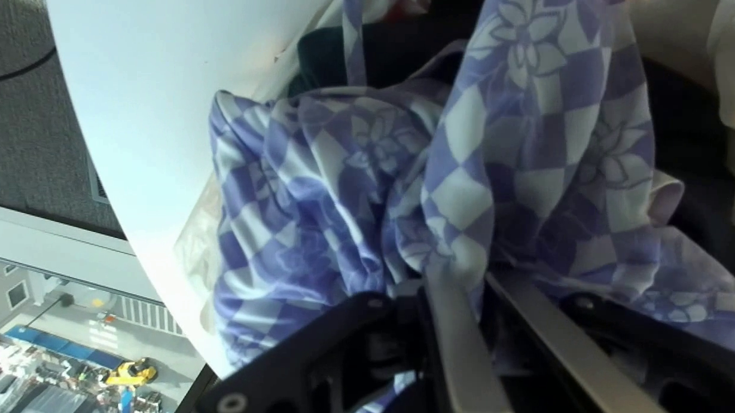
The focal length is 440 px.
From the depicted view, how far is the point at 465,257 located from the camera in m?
0.120

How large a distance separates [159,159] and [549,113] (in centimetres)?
25.0

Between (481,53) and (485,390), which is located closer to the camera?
(485,390)

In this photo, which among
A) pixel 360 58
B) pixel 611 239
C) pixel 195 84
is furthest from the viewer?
pixel 195 84

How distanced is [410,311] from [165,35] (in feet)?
0.729

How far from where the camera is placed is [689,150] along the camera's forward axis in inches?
7.72

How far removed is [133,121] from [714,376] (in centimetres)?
30.6

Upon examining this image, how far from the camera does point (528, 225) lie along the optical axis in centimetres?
13.5

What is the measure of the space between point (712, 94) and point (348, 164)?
0.180 m

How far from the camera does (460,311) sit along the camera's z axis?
0.349 ft

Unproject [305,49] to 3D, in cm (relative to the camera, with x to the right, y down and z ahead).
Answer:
(-2.5, -6.5, 18.2)

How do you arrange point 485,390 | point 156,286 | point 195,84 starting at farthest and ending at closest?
point 156,286 > point 195,84 > point 485,390

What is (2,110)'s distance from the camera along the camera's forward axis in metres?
1.209

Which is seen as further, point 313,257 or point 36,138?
point 36,138

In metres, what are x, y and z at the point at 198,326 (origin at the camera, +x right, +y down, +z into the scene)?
(-0.139, 0.099, 0.360)

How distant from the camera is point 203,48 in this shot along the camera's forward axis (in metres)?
0.250

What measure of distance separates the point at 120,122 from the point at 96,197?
3.933ft

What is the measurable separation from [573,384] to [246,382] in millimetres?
64

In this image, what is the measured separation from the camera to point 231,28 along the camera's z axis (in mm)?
242

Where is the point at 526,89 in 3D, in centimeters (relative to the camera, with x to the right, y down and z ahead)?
(4.6, -3.4, 12.7)

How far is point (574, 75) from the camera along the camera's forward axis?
0.127 m

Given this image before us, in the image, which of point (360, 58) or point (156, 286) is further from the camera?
point (156, 286)

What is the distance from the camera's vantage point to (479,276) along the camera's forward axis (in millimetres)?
121
